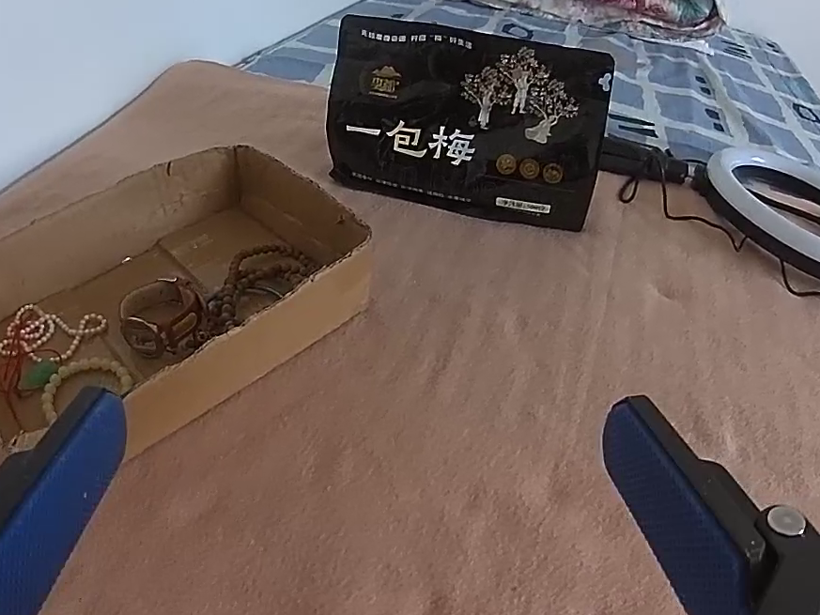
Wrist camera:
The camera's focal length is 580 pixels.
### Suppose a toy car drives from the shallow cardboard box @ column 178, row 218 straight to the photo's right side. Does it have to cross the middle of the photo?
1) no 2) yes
2

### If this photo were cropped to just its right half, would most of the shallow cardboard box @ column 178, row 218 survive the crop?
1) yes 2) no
2

